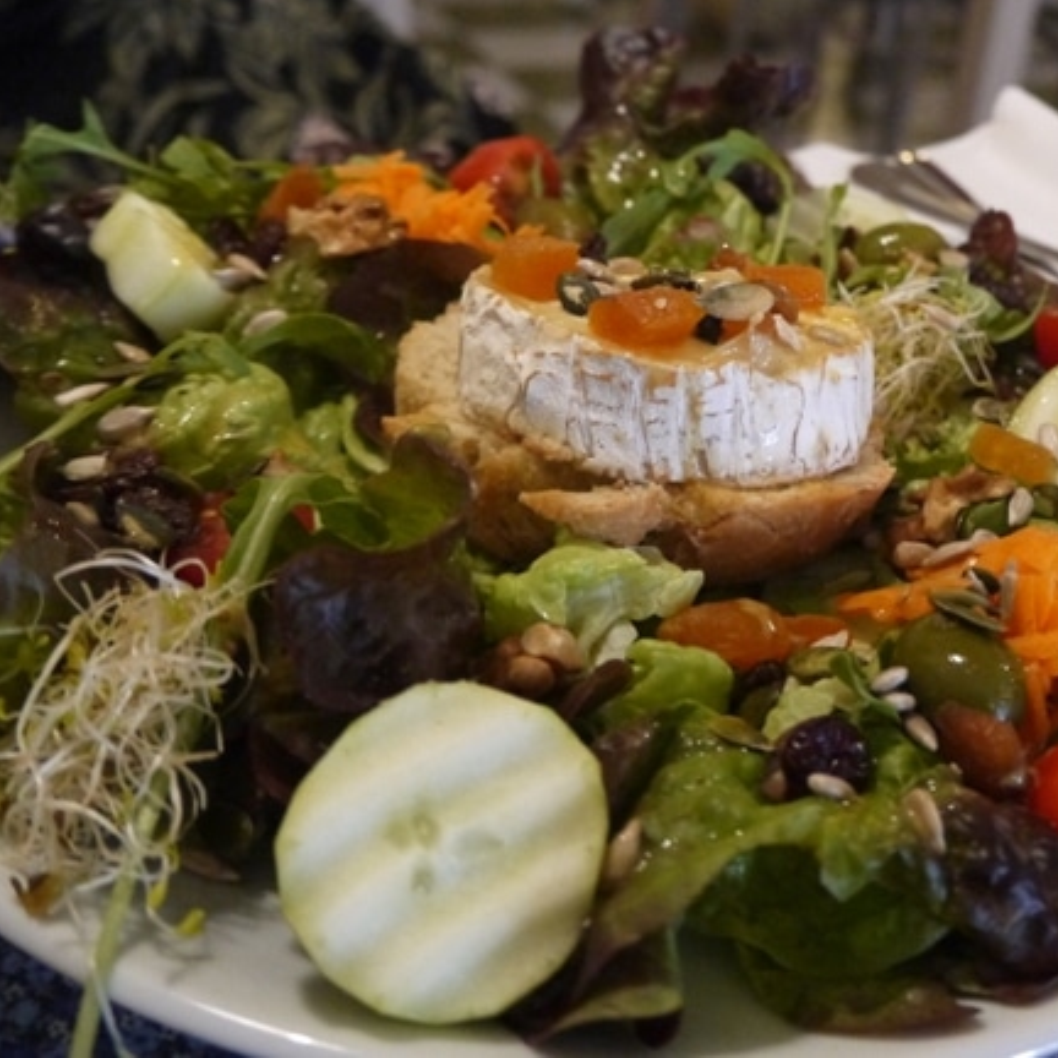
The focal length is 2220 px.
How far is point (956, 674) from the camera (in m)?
0.36
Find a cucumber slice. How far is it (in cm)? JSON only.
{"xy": [444, 853], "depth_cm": 31.8}
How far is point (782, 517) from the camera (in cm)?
41.3
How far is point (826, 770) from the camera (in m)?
0.34
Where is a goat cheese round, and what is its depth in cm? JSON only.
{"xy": [669, 395], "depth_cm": 40.6}
